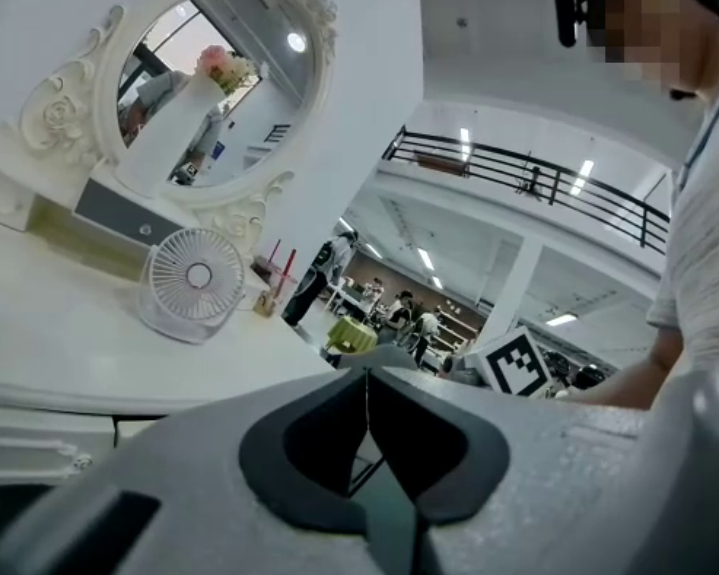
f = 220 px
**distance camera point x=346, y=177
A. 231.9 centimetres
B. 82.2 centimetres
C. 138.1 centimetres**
B

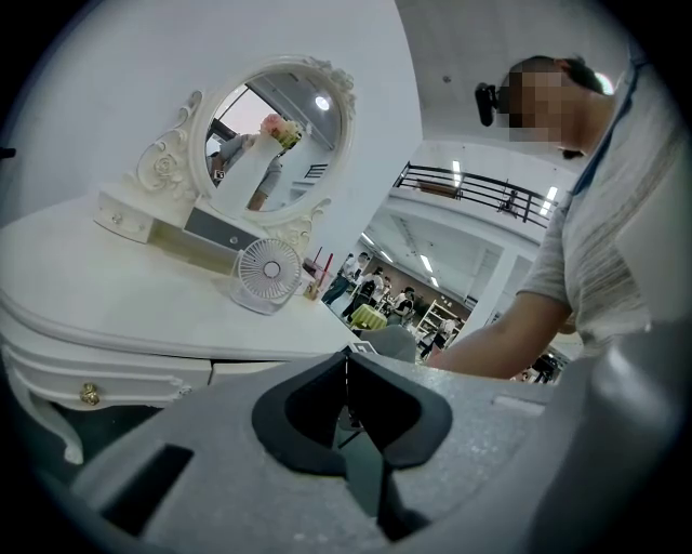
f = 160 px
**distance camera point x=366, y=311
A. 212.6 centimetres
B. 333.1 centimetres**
B

